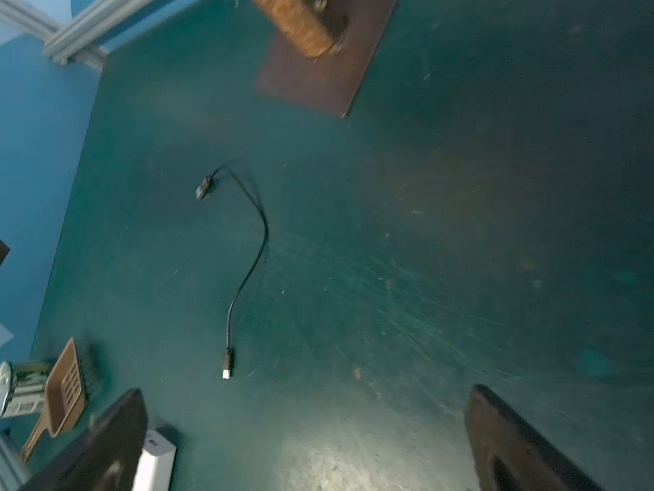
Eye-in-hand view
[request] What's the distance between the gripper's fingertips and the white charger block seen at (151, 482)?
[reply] It measures 33.2 centimeters.
